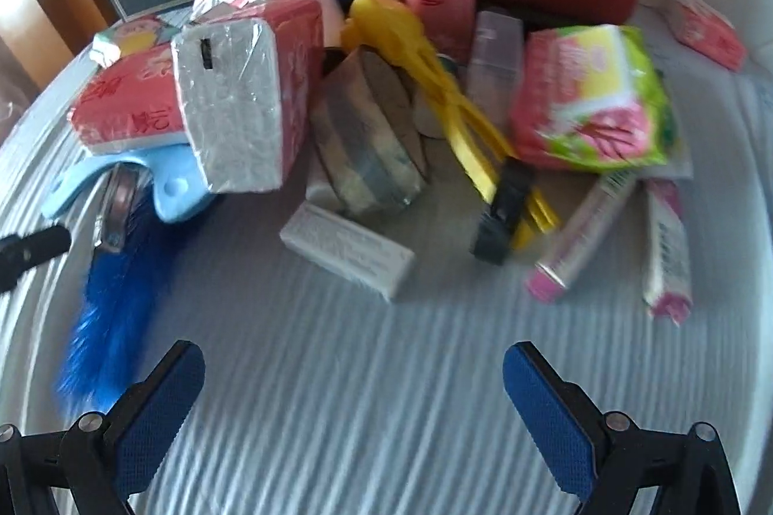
For a person standing opposite the camera and facing it, which side of the green-pink pack is the tape roll on from their point of view, left or right?
right

In which direction, leftward or rightward from the camera, would a sideways sweep of the tape roll bring it into contact with the green-pink pack?
rightward

